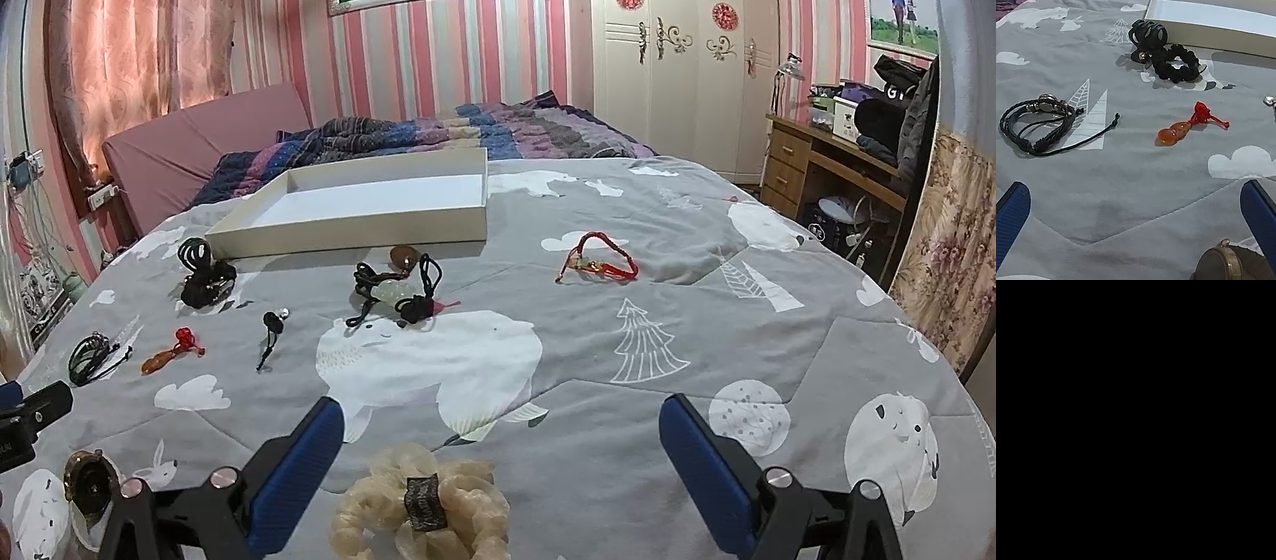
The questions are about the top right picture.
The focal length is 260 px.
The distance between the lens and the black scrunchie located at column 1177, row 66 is 0.305 m.
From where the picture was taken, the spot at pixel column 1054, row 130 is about 0.215 m away.
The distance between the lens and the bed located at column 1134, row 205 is 0.181 m.
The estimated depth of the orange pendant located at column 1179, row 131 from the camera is 0.227 m.
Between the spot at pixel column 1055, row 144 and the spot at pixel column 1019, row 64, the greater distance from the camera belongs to the spot at pixel column 1019, row 64.
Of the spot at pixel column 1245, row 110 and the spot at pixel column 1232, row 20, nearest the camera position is the spot at pixel column 1245, row 110.
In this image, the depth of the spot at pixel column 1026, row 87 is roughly 0.271 m.
